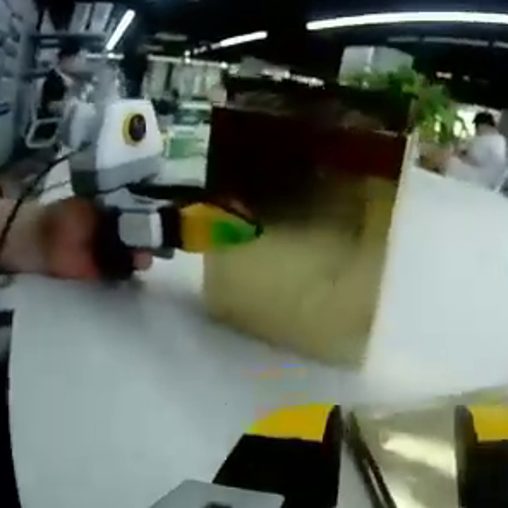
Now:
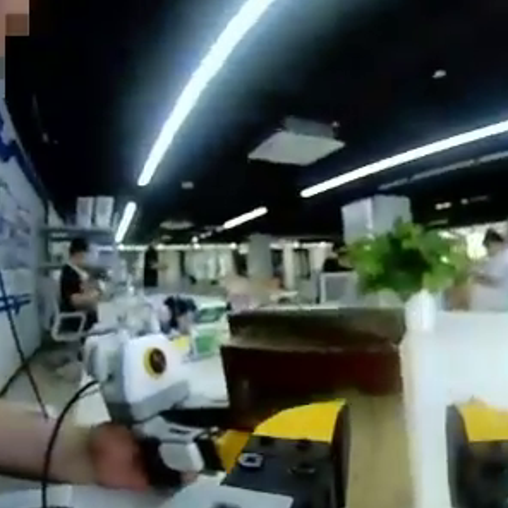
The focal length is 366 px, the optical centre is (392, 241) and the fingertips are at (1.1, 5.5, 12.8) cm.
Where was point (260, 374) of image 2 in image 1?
[249, 141]
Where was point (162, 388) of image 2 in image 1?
[135, 158]
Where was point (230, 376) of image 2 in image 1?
[215, 142]
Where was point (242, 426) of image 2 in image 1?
[218, 202]
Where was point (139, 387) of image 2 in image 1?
[112, 153]
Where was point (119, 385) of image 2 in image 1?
[91, 151]
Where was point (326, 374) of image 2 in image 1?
[320, 151]
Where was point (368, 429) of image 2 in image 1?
[345, 237]
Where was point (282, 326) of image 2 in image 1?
[281, 100]
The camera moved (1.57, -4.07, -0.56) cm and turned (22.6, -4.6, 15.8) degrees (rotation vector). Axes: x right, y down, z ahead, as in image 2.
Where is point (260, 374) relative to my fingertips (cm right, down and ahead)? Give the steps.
Match in image 1: (249, 141)
Lens distortion: too large to triangulate
Depth ~ 21.5 cm
Right of the camera ~ -8.6 cm
Down from the camera ~ 8.7 cm
From the fingertips = (right, down, depth) - fingertips = (-8.6, 8.7, 21.5) - (1.1, 5.5, 12.8) = (-9.7, 3.2, 8.7) cm
If I closed now, would that point be between the fingertips? no
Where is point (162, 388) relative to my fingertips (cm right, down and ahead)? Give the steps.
Match in image 1: (135, 158)
Lens distortion: too large to triangulate
Depth ~ 24.2 cm
Right of the camera ~ -19.2 cm
Down from the camera ~ 12.3 cm
From the fingertips = (right, down, depth) - fingertips = (-19.2, 12.3, 24.2) - (1.1, 5.5, 12.8) = (-20.3, 6.8, 11.4) cm
If I closed now, would that point be between the fingertips? no
